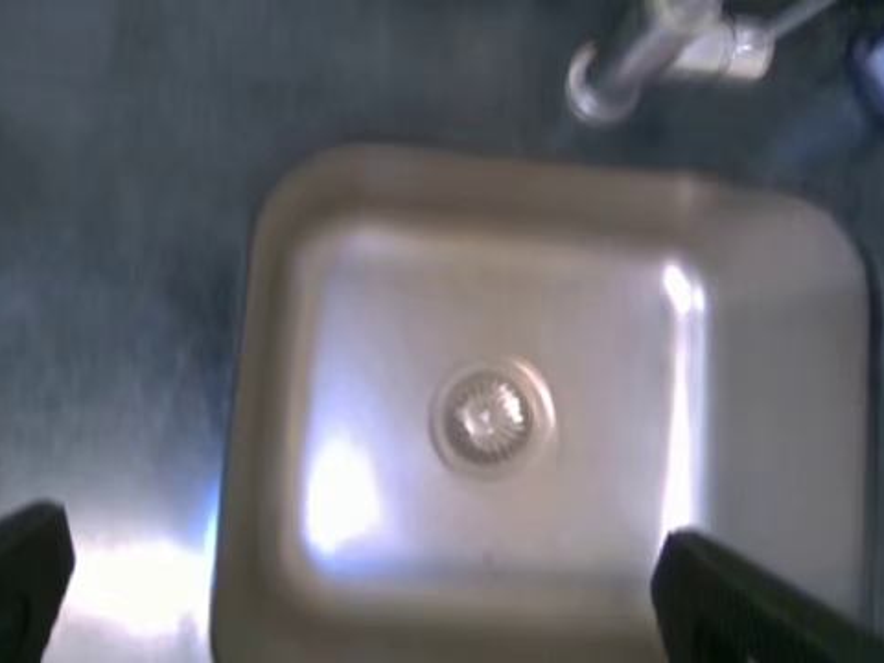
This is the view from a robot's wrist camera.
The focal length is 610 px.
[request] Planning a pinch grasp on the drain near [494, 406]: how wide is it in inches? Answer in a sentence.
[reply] Edge to edge, the drain near [494, 406] spans 3.0 inches.
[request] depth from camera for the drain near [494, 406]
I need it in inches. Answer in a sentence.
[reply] In this image, the depth of the drain near [494, 406] is roughly 15.1 inches.
